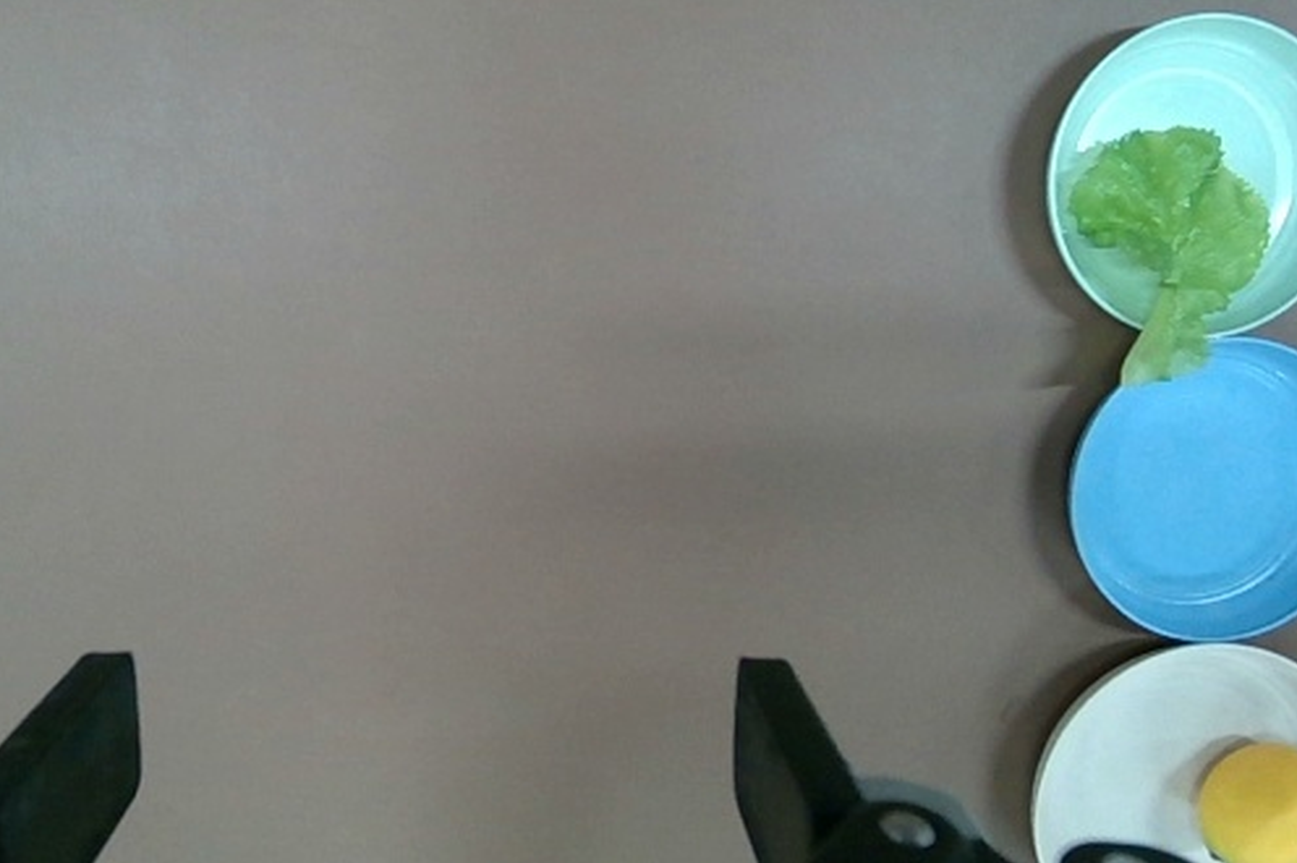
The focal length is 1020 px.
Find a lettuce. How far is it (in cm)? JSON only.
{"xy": [1164, 213], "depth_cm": 62.4}
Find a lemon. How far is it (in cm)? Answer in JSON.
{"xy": [1259, 804], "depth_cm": 63.8}
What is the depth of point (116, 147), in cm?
61.1
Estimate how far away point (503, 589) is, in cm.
64.9
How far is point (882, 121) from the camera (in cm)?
63.0
